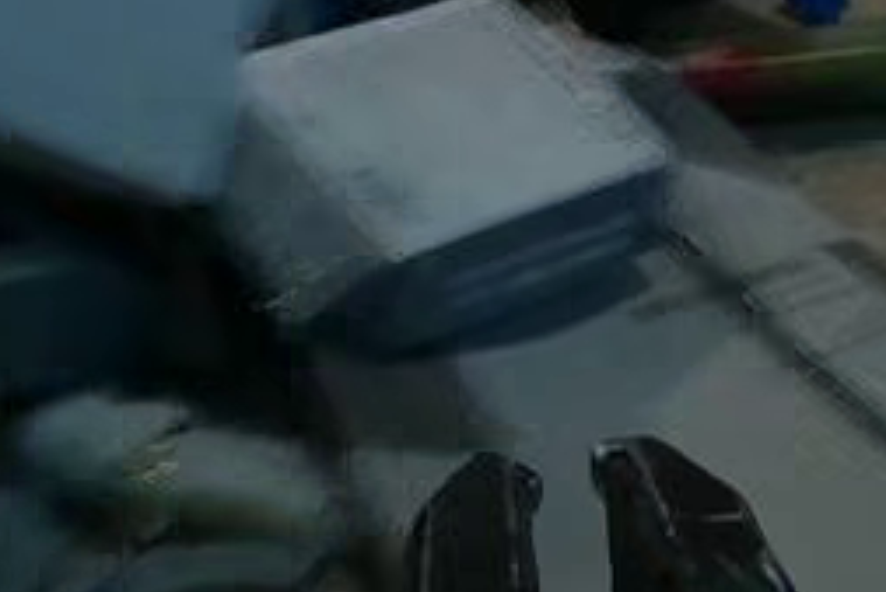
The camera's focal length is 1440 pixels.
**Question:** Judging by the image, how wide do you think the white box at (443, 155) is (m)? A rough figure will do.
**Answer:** approximately 0.08 meters

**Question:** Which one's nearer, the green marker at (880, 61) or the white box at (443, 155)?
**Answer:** the white box

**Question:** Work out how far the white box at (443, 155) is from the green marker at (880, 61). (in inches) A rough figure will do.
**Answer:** approximately 6 inches

